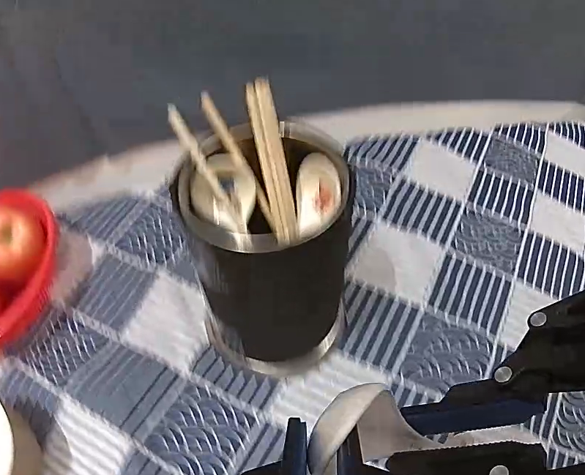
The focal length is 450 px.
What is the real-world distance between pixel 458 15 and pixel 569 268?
0.32 metres

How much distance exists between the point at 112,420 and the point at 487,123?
1.882ft

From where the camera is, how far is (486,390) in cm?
15.5

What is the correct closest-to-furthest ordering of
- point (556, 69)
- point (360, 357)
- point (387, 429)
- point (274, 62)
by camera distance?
1. point (387, 429)
2. point (360, 357)
3. point (274, 62)
4. point (556, 69)

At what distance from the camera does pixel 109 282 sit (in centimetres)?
40.8

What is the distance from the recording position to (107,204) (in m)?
0.47

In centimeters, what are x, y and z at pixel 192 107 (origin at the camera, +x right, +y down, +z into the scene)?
(-11.3, -15.0, 49.3)

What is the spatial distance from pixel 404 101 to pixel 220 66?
24.2 centimetres

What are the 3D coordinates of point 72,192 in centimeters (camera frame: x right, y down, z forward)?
(-26.6, -6.4, 50.4)

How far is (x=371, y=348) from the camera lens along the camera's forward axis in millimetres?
365

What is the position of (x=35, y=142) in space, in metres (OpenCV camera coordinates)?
(-0.295, -0.122, 0.456)

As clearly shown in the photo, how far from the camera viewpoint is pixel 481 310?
1.273 ft

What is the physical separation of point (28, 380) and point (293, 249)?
274 millimetres

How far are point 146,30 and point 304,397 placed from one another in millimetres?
377

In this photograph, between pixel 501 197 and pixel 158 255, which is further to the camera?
pixel 501 197

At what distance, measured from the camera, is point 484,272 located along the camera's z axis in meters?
0.42

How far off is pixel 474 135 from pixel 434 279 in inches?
9.92

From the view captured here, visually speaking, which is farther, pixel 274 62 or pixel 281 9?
pixel 274 62

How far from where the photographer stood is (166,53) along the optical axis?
431 millimetres

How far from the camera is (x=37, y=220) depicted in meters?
0.39

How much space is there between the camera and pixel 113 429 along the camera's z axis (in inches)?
12.31

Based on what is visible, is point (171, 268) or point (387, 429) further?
point (171, 268)

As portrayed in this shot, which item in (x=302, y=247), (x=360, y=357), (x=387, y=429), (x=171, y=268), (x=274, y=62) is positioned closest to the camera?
(x=387, y=429)
